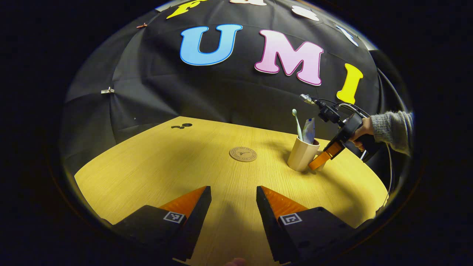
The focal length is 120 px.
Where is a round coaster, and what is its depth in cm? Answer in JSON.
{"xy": [242, 153], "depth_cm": 38.1}
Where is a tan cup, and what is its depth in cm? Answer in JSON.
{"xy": [304, 152], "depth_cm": 29.0}
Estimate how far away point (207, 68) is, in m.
0.474
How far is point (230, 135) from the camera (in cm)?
51.2
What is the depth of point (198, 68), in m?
0.474
